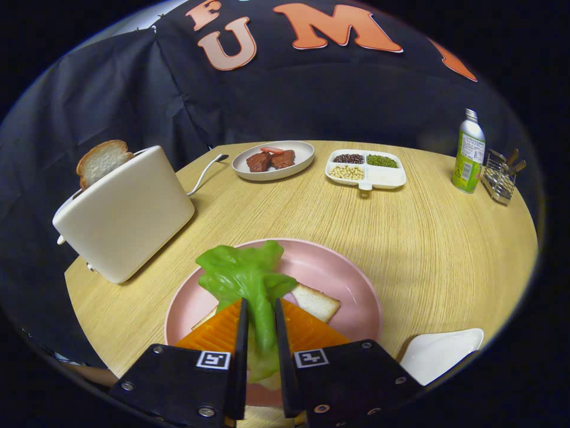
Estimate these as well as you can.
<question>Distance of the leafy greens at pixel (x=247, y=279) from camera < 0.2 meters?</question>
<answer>Yes.</answer>
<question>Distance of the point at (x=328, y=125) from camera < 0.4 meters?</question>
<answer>No.</answer>
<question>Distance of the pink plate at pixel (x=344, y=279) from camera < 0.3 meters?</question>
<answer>Yes.</answer>
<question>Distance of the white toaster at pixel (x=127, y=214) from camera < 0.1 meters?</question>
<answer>No.</answer>
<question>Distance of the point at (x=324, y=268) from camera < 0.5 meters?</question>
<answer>Yes.</answer>
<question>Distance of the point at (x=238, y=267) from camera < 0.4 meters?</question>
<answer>Yes.</answer>
